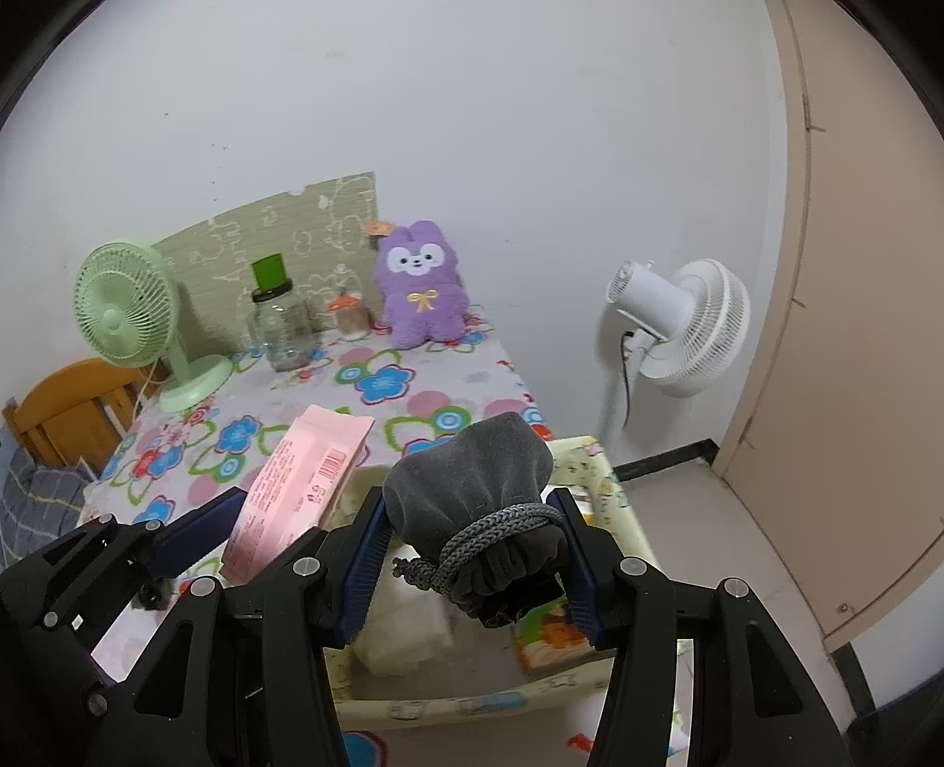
What's smaller in real life, the grey drawstring pouch at (464, 501) or the purple plush toy at (418, 278)?
Answer:
the grey drawstring pouch
When the purple plush toy at (418, 278) is moved to the white fan at (693, 318), does it go right or left in the photo?
Answer:
right
Along the horizontal axis of the image, is the white fan at (693, 318) left or right of the grey drawstring pouch at (464, 501)?
Answer:
right
If the grey drawstring pouch at (464, 501) is your reference, is the white fan at (693, 318) up or down in this image?
Answer:
up
hey, quick one: if someone slid the grey drawstring pouch at (464, 501) over to the white fan at (693, 318), would it be getting closer to the camera or farther from it?
Answer:
farther
